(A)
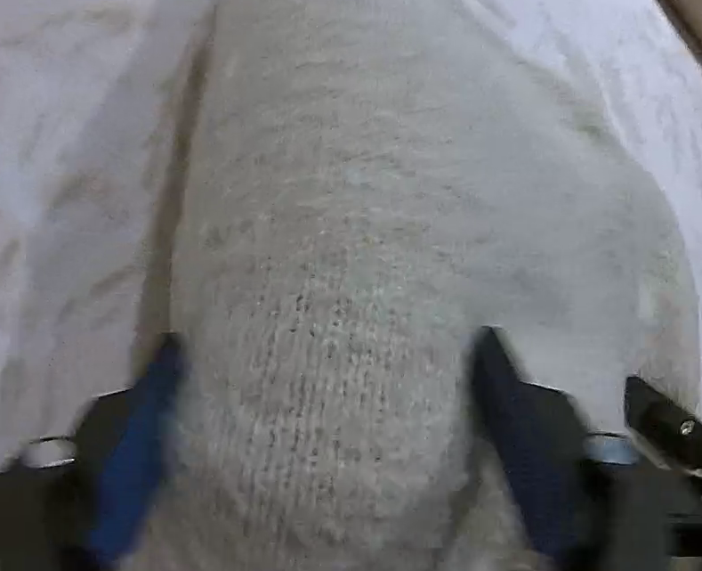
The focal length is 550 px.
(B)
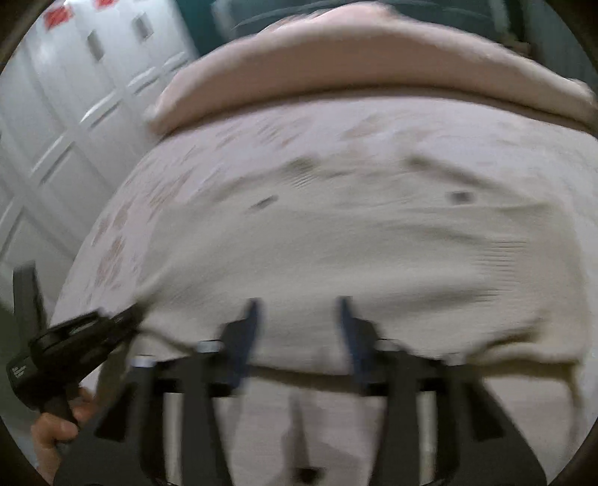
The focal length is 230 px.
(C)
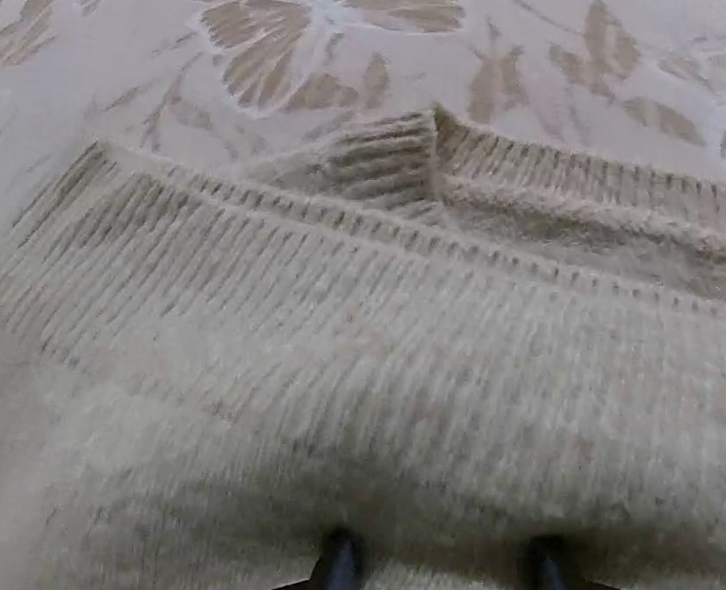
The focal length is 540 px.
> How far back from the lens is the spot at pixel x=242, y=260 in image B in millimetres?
The spot at pixel x=242, y=260 in image B lies at roughly 218 mm from the camera.
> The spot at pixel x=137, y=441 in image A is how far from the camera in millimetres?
The distance from the camera to the spot at pixel x=137, y=441 in image A is 87 mm.
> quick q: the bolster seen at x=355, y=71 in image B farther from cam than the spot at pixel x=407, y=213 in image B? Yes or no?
Yes
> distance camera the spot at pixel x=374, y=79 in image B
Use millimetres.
The z-distance from the camera to the spot at pixel x=374, y=79 in image B is 408 mm.
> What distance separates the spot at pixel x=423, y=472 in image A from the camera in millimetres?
From where the picture was taken, the spot at pixel x=423, y=472 in image A is about 105 mm away.
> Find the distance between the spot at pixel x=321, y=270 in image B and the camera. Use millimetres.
Seen from the camera, the spot at pixel x=321, y=270 in image B lies at a depth of 191 mm.
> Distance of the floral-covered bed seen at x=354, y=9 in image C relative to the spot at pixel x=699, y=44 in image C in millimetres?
The distance separating the spot at pixel x=699, y=44 in image C and the floral-covered bed seen at x=354, y=9 in image C is roughly 138 mm.
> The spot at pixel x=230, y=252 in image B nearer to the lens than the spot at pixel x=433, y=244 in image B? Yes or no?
No
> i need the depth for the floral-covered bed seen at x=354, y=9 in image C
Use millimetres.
The range from the camera to the floral-covered bed seen at x=354, y=9 in image C is 205 mm.
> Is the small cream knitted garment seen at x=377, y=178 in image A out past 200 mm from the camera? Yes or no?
No
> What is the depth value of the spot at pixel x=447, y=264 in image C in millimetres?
The estimated depth of the spot at pixel x=447, y=264 in image C from the camera is 132 mm.
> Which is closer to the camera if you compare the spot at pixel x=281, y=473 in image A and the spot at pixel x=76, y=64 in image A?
Out of the spot at pixel x=281, y=473 in image A and the spot at pixel x=76, y=64 in image A, closest to the camera is the spot at pixel x=281, y=473 in image A.
